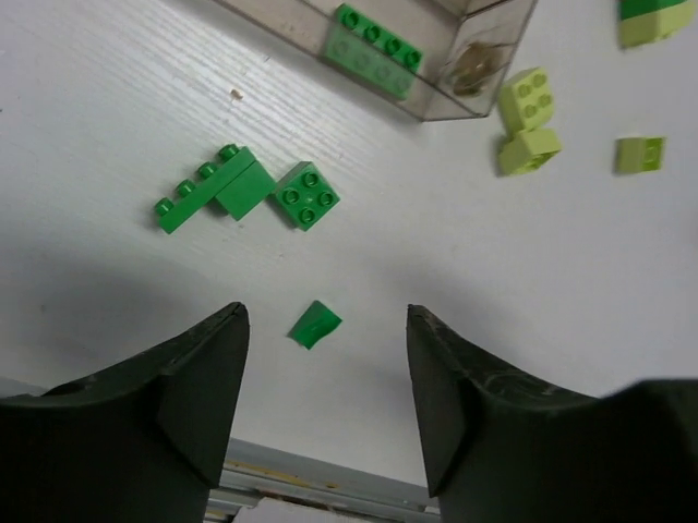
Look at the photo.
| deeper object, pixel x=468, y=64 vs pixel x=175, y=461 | pixel x=468, y=64 |
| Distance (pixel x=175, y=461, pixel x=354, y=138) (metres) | 0.243 |
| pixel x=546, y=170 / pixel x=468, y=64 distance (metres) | 0.141 |
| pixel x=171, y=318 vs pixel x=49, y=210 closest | pixel x=49, y=210 |
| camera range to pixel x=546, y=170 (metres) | 0.368 |
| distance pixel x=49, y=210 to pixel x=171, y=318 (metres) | 0.091 |
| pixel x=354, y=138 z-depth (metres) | 0.292 |
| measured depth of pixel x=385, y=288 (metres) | 0.330 |
